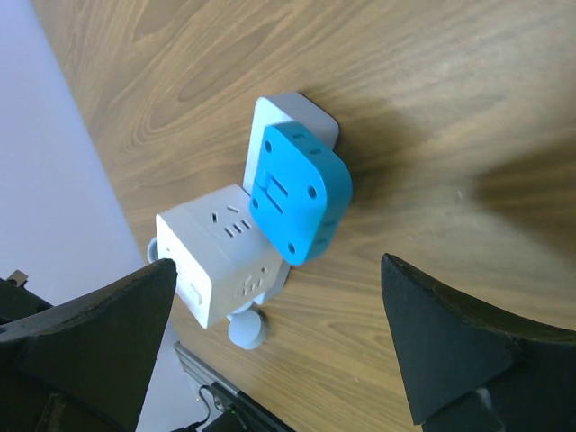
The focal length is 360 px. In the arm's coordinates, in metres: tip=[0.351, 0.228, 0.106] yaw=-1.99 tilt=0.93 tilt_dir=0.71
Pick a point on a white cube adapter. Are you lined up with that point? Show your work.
White cube adapter: pixel (227, 261)
Spot straight below the gripper: (386, 209)
Gap right in the image ≈ -0.051 m
Gap up in the image ≈ -0.028 m
Image right, in the arm's axes = (cos(yaw), sin(yaw)) = (cos(-1.99), sin(-1.99)) = (-0.407, -0.913)
Image up, in the arm's axes = (-sin(yaw), cos(yaw)) = (0.913, -0.407)
Move = gap right × image right + gap up × image up = -0.051 × (-0.407, -0.913) + (-0.028) × (0.913, -0.407) = (-0.005, 0.058) m
New position = tip + move = (0.351, 0.228) + (-0.005, 0.058) = (0.346, 0.286) m
Length of the move = √((-0.005)² + 0.058²) = 0.058 m
Lined up (within 0.02 m)? 0.058 ≥ 0.02, so no
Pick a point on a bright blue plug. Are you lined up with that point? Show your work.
Bright blue plug: pixel (302, 182)
Spot straight below the gripper: (386, 209)
Gap right in the image ≈ -0.015 m
Gap up in the image ≈ 0.025 m
Image right, in the arm's axes = (cos(yaw), sin(yaw)) = (cos(-1.99), sin(-1.99)) = (-0.407, -0.913)
Image up, in the arm's axes = (-sin(yaw), cos(yaw)) = (0.913, -0.407)
Move = gap right × image right + gap up × image up = -0.015 × (-0.407, -0.913) + 0.025 × (0.913, -0.407) = (0.029, 0.004) m
New position = tip + move = (0.351, 0.228) + (0.029, 0.004) = (0.380, 0.232) m
Length of the move = √(0.029² + 0.004²) = 0.029 m
Lined up (within 0.02 m)? 0.029 ≥ 0.02, so no
